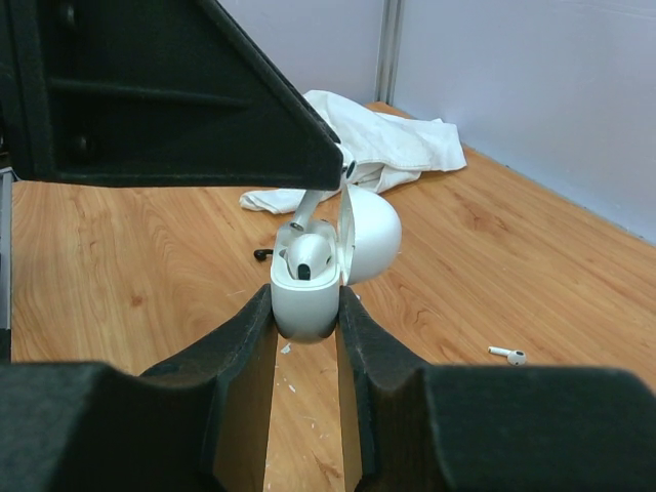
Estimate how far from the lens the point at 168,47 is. 3.9 in
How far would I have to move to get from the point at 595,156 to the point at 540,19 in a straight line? 8.4 in
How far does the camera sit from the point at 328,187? 5.0 in
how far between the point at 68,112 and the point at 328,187 2.8 in
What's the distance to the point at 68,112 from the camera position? 3.8 in
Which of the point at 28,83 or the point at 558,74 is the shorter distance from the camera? The point at 28,83
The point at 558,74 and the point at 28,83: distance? 26.4 in
